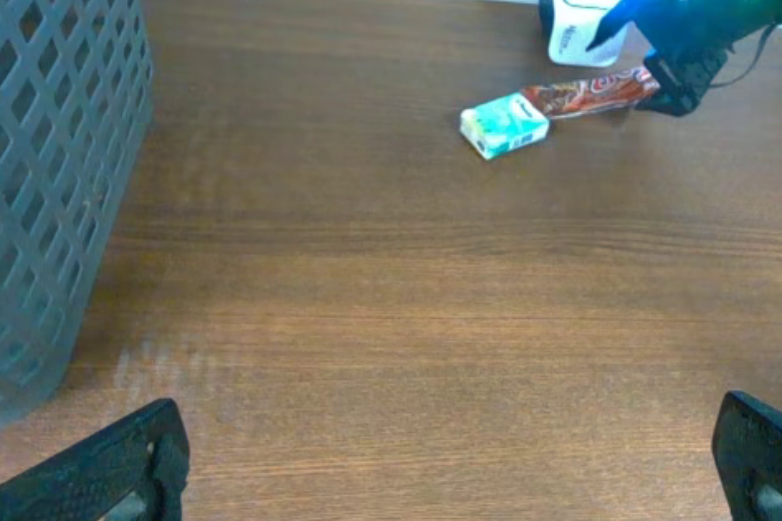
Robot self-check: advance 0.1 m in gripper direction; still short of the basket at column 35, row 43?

Yep.

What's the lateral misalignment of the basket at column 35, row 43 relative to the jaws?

Something like 21.9 cm left.

